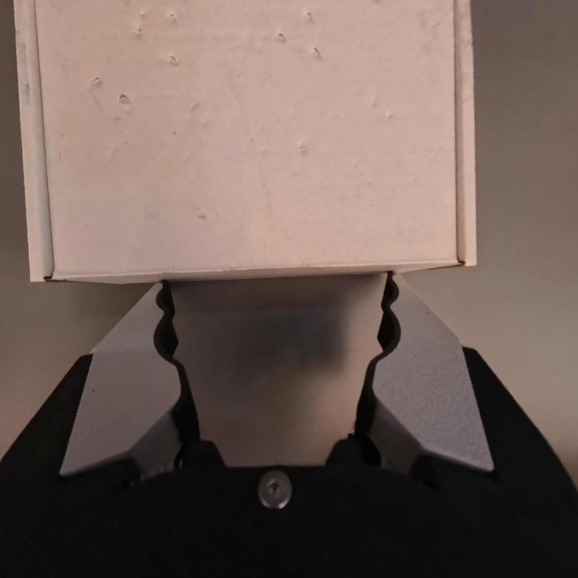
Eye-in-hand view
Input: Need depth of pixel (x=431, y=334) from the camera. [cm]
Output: 9.2 cm.
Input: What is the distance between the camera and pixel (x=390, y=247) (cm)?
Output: 10.3 cm.
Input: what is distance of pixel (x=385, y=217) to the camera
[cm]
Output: 10.3 cm.
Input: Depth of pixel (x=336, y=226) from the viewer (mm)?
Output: 102 mm.
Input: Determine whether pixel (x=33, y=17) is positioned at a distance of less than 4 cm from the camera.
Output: No.
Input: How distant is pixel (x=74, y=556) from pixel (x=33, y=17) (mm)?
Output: 151 mm.
